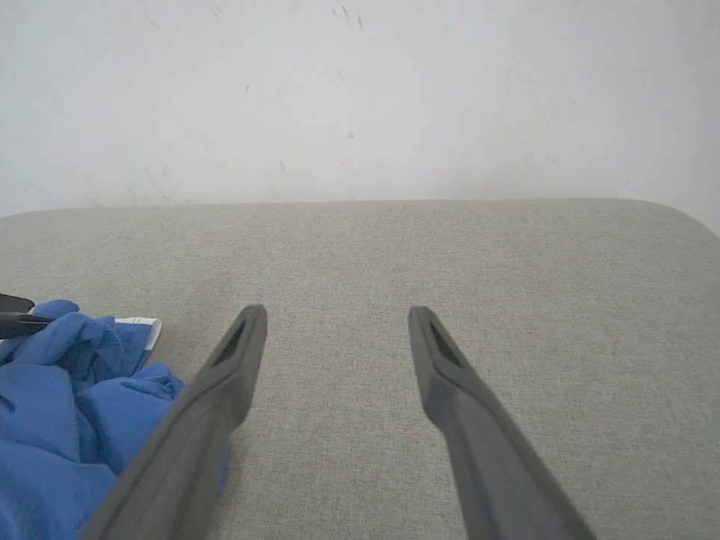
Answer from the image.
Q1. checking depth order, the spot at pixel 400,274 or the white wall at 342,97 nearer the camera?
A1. The nearer one is the spot at pixel 400,274.

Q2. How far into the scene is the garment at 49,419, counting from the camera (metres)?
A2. 0.191 m.

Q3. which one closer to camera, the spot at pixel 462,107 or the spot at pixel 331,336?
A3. The spot at pixel 331,336.

